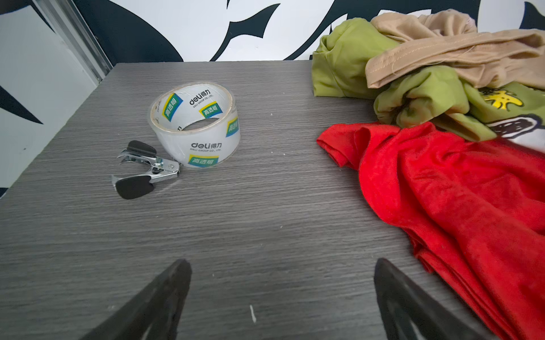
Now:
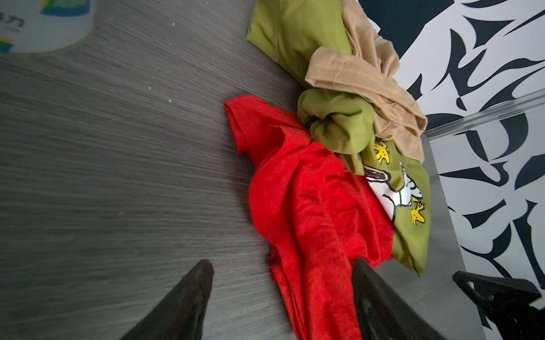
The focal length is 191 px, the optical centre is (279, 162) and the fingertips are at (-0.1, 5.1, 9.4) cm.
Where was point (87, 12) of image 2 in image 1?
[238, 129]
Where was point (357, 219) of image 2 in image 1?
[517, 184]
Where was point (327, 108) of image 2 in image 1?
[398, 94]
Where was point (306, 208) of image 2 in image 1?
[428, 186]
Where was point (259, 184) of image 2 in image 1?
[368, 183]
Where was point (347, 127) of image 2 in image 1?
[424, 93]
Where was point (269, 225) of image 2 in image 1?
[397, 216]
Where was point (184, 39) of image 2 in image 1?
[279, 118]
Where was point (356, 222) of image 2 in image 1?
[517, 188]
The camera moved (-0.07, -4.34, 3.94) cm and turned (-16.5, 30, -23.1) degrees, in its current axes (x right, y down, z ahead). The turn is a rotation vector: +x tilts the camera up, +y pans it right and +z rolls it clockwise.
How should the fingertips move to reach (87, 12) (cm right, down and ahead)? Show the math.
In image 1: (238, 129)
Lens distortion: small
Without the rotation = (238, 129) rotated by (16.5, -30, 23.1) degrees = (135, 0)
Disparity in x = 135 - 87 = 48 px
Pixels from centre = 135 - 279 = -144 px
Depth = (focal length × move right - pixels from centre × move ahead) / disparity = (191 × (-0.07) - (-144) × 3.94) / 48 = (-13.37 - (-567.36)) / 48 = 553.99 / 48 = 11.5 cm
Right of the camera ≈ -11.7 cm
Down from the camera ≈ -8.5 cm
From the fingertips = (right, down, depth) - fingertips = (-11.7, -8.5, 11.5) - (-0.1, 5.1, 9.4) = (-11.6, -13.6, 2.1) cm
Between the fingers? no
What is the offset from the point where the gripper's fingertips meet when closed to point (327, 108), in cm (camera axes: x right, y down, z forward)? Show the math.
In image 1: (398, 94)
Lens distortion: small
Without the rotation = (398, 94) rotated by (16.5, -30, 23.1) degrees = (318, 77)
Disparity in y = 77 - 108 = -31 px
Pixels from centre = 77 - 162 = -85 px
Depth = (focal length × move down - pixels from centre × move ahead) / disparity = (191 × (-4.34) - (-85) × 3.94) / (-31) = (-828.94 - (-334.9)) / (-31) = -494.04 / (-31) = 15.9 cm
Right of the camera ≈ 4.0 cm
Down from the camera ≈ -4.2 cm
From the fingertips = (right, down, depth) - fingertips = (4.0, -4.2, 15.9) - (-0.1, 5.1, 9.4) = (4.1, -9.3, 6.5) cm
Between the fingers? no
